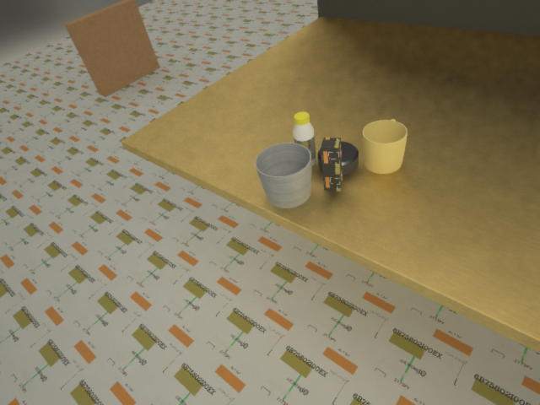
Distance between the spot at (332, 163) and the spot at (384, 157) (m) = 0.111
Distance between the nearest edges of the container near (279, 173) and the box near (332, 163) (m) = 0.018
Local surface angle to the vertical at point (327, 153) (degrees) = 0
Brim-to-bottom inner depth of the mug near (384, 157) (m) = 0.070
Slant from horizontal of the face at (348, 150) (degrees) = 0
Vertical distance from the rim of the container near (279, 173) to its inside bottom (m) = 0.078
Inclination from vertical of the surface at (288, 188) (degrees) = 5
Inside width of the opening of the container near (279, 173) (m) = 0.103
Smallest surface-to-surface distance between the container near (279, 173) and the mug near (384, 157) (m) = 0.116
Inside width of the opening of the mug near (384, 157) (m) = 0.081
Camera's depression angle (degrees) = 42
